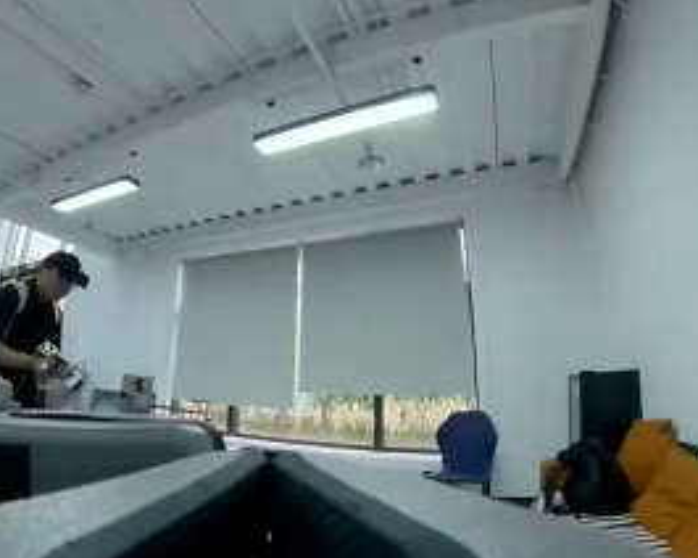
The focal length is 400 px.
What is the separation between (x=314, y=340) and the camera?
4.324 meters

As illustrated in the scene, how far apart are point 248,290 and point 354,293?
4.230 feet

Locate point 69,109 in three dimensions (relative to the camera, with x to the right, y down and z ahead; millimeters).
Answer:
(-2190, -1363, 2510)

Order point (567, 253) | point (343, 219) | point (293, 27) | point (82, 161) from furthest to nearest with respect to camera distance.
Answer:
point (343, 219), point (567, 253), point (82, 161), point (293, 27)

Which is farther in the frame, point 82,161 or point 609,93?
point 82,161

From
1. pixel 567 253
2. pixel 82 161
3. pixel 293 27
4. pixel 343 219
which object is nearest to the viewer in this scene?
pixel 293 27

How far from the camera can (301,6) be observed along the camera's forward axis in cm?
200.9

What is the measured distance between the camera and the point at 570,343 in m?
3.436

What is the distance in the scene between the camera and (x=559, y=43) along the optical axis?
7.569 feet

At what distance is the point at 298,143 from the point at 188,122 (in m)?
0.861

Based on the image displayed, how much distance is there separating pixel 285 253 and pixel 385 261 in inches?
46.46

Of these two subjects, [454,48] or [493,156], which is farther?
[493,156]

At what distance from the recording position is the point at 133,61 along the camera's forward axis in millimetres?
2196

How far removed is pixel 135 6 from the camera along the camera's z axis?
178.9cm

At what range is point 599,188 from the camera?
3.013 metres

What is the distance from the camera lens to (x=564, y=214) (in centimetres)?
369.3

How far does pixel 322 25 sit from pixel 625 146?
6.786ft

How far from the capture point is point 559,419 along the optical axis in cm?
333.2

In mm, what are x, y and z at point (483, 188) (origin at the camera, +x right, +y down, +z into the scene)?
(1374, -899, 3971)

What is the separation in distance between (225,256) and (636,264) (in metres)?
4.199

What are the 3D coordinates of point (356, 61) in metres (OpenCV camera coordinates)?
(0.083, -1.313, 2.236)

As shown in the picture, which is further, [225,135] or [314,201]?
[314,201]

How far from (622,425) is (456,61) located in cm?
267.3
